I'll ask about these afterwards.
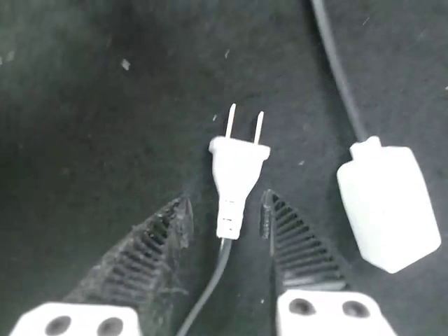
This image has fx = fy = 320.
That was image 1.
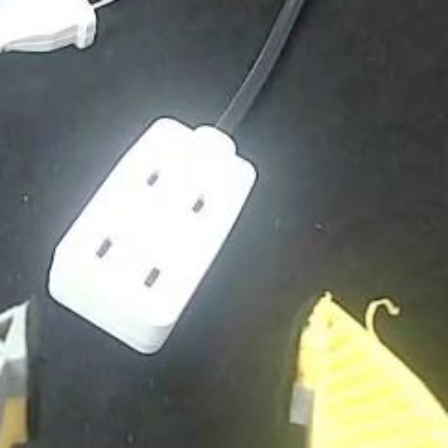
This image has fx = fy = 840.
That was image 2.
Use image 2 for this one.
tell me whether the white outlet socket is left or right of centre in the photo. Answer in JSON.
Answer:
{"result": "left"}
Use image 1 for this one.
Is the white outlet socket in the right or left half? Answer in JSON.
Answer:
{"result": "right"}
